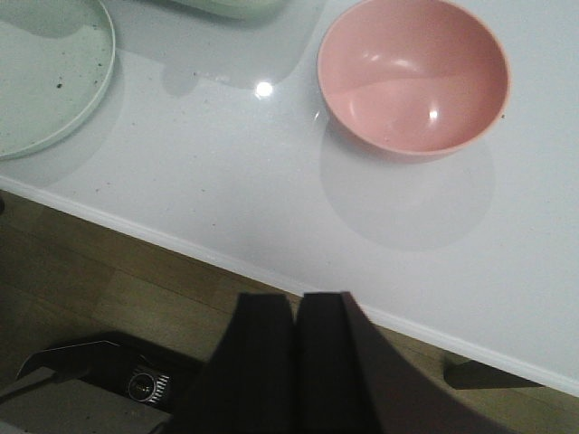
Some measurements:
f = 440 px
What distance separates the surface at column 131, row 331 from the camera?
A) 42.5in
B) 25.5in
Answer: A) 42.5in
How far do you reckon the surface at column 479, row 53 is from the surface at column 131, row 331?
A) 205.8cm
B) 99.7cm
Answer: B) 99.7cm
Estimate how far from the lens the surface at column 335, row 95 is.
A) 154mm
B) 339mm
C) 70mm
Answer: B) 339mm
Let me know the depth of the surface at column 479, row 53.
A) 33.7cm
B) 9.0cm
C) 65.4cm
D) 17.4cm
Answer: A) 33.7cm
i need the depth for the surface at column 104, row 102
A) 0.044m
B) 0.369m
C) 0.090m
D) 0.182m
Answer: B) 0.369m
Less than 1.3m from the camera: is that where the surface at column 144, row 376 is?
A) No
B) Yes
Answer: B) Yes
